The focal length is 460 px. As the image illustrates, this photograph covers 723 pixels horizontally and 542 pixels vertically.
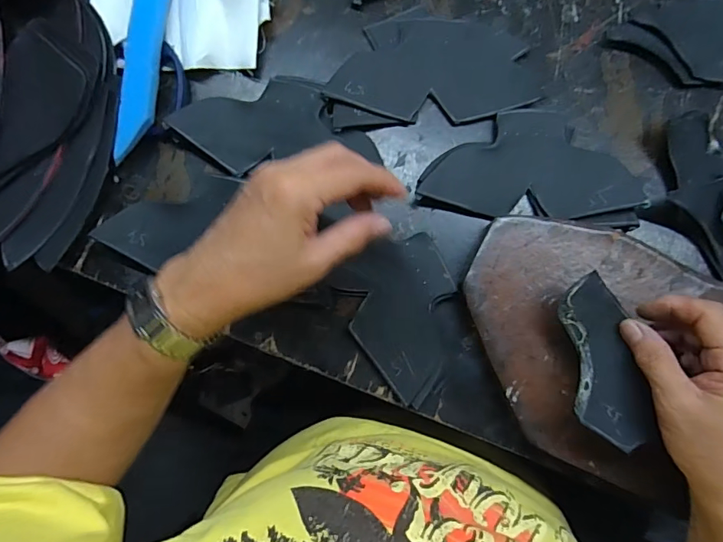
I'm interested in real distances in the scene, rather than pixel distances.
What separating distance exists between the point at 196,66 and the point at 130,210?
0.134 m

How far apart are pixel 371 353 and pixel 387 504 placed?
130mm

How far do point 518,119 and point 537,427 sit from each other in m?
0.244

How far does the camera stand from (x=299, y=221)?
261 millimetres

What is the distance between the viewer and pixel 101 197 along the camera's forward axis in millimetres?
382

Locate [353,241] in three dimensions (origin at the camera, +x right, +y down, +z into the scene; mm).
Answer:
(-5, -18, 291)

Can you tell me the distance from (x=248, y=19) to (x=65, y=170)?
7.67 inches

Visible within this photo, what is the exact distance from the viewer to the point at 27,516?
24.7cm

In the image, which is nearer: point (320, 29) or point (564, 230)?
point (564, 230)

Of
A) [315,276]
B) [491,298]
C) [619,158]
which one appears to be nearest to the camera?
[315,276]

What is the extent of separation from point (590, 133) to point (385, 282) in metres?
0.217

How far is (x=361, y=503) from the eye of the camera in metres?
0.248

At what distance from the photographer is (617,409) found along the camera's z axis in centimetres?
31.5

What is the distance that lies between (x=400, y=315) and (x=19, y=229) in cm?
31.3

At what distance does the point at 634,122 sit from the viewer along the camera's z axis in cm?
39.7

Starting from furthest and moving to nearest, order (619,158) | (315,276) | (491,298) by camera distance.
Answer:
1. (619,158)
2. (491,298)
3. (315,276)

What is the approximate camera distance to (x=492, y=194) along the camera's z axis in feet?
1.253

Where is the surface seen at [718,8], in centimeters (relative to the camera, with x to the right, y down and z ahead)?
(30.9, -22.7, 40.3)

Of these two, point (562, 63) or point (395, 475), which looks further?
point (562, 63)

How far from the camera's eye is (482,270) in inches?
14.12

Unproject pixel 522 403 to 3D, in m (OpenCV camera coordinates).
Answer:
(0.120, 0.099, 0.347)

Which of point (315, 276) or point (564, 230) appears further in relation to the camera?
point (564, 230)

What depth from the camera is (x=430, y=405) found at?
36.4 cm
